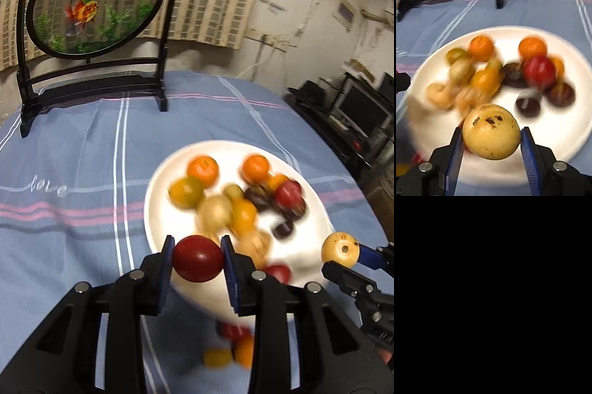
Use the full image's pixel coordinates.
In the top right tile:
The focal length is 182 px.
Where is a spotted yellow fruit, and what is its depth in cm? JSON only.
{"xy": [491, 132], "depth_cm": 10.4}
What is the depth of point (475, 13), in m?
0.45
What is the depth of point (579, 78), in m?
0.23
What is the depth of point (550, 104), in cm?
22.0
